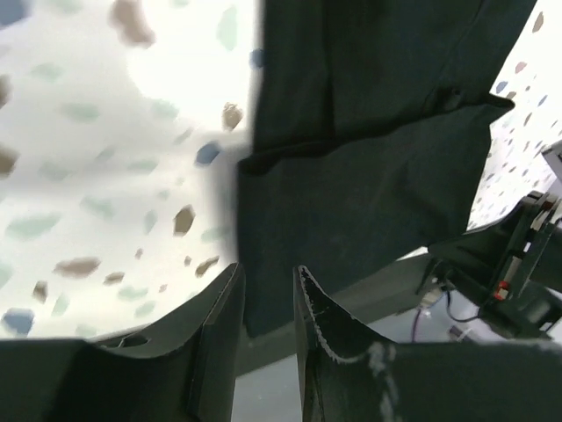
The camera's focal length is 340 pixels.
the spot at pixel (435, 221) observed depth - 35 centimetres
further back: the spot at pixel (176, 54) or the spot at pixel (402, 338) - the spot at pixel (402, 338)
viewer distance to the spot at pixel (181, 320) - 8 centimetres
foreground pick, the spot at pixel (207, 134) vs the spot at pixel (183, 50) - the spot at pixel (183, 50)
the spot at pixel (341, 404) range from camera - 5 centimetres
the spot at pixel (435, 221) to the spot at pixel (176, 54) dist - 29 centimetres
